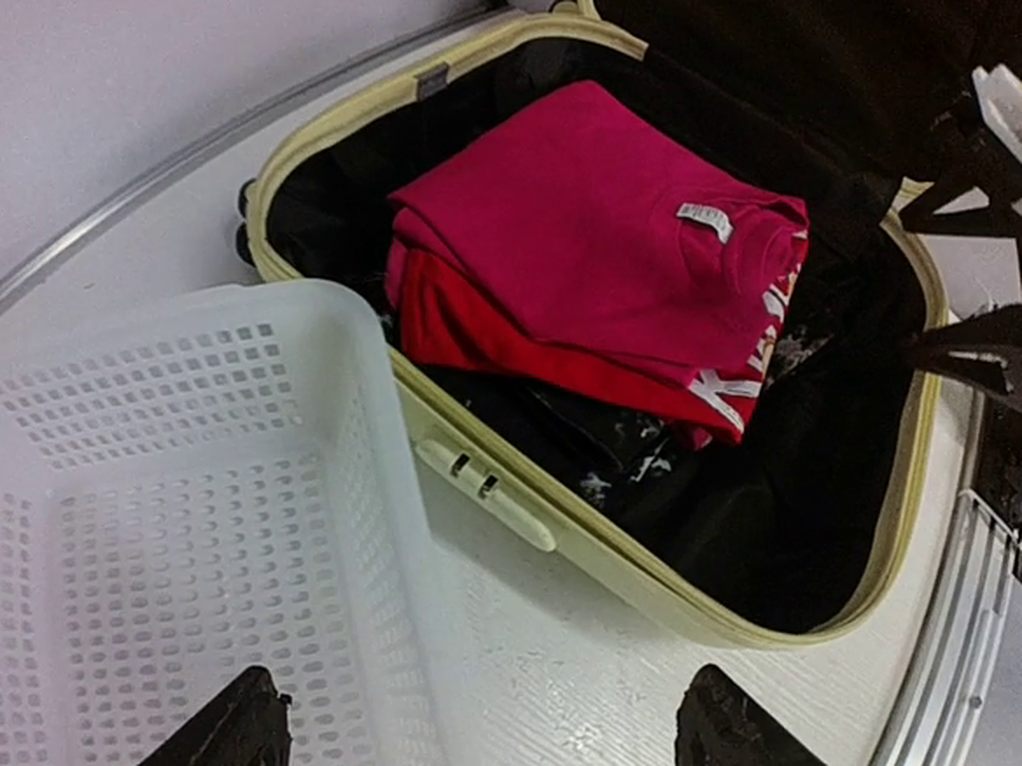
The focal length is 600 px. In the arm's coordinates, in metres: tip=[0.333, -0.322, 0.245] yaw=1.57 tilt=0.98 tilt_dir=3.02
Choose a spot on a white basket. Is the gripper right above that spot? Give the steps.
White basket: at (174, 513)
Where the gripper would land: (410, 709)
Gap right in the picture ≈ -0.145 m
Gap up in the picture ≈ 0.099 m
Picture right, in the arm's axes = (cos(yaw), sin(yaw)) = (cos(1.57), sin(1.57)) = (0.001, 1.000)
Picture up, in the arm's axes = (-sin(yaw), cos(yaw)) = (-1.000, 0.001)
Move = gap right × picture right + gap up × picture up = -0.145 × (0.001, 1.000) + 0.099 × (-1.000, 0.001) = (-0.099, -0.145) m
New position = tip + move = (0.333, -0.322) + (-0.099, -0.145) = (0.234, -0.467) m
Length of the move = √((-0.099)² + (-0.145)²) = 0.176 m
Lined up (within 0.02 m)? 0.176 ≥ 0.02, so no
